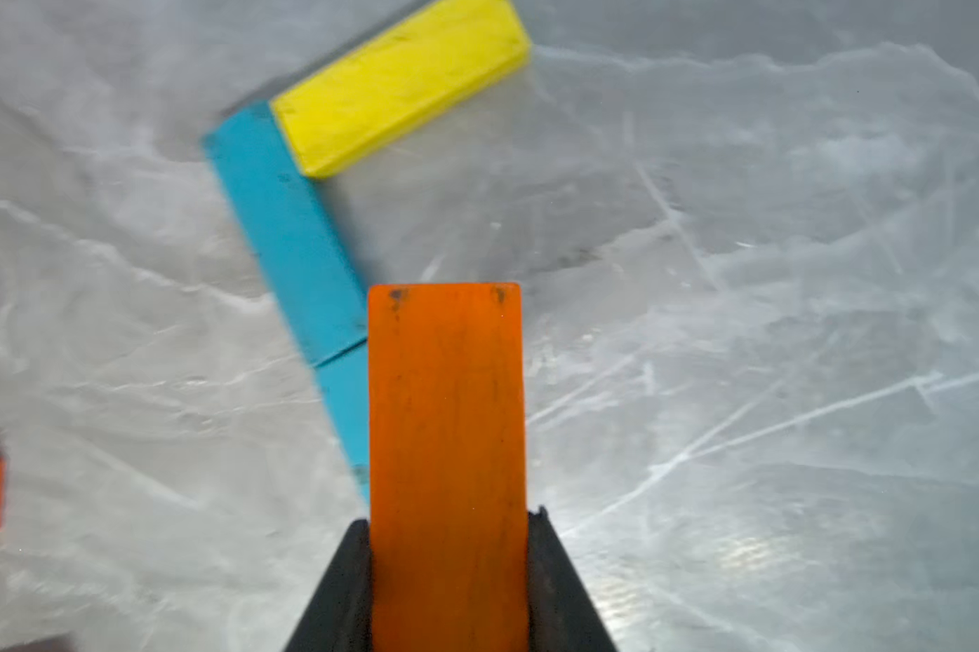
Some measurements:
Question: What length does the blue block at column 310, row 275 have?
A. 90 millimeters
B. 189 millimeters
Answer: A

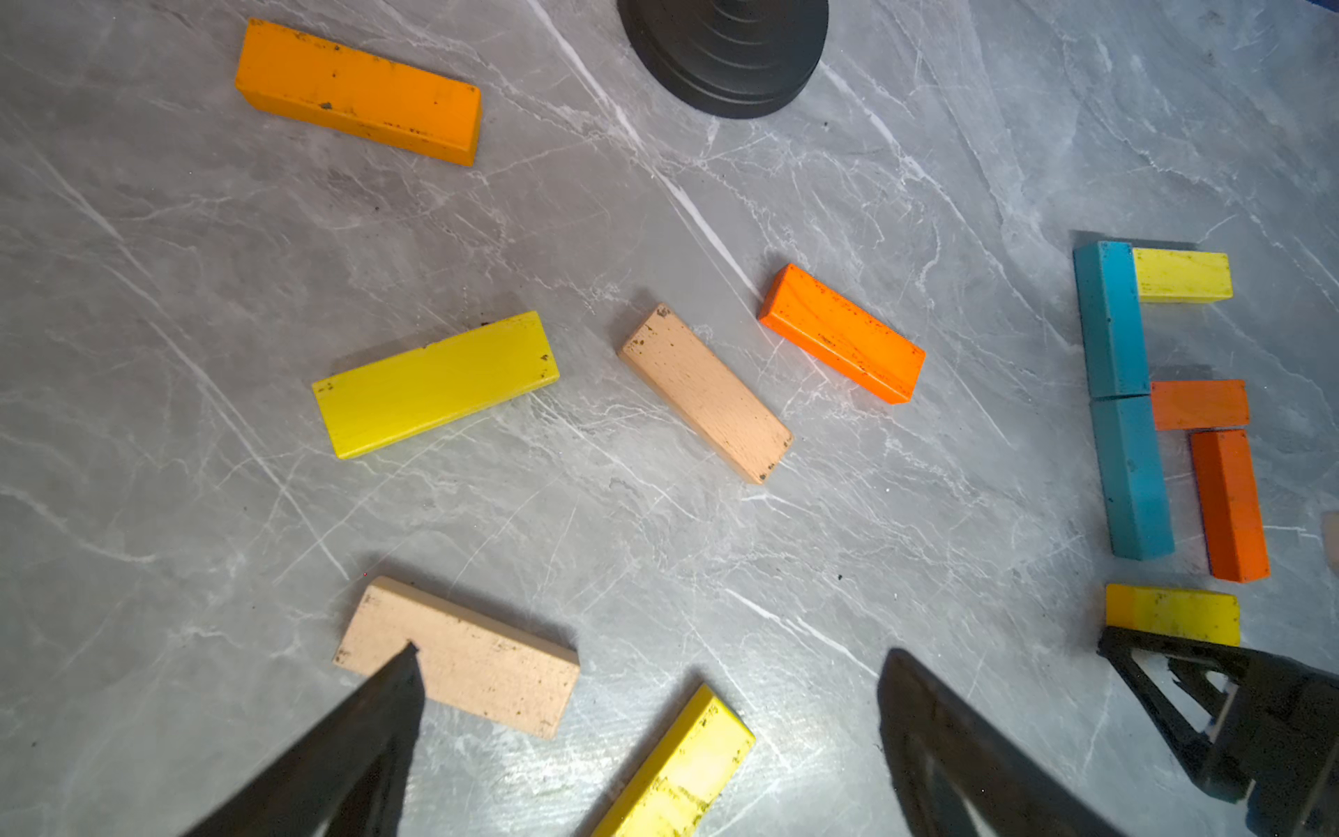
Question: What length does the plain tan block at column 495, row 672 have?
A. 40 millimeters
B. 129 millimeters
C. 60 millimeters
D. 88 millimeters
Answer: D

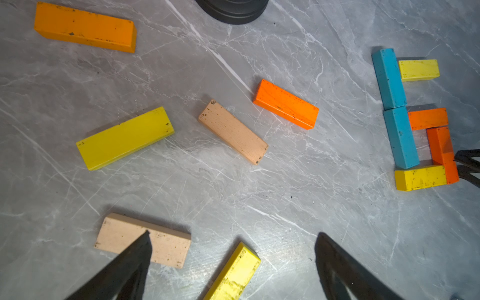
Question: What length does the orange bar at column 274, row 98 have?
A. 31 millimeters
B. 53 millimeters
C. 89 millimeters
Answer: C

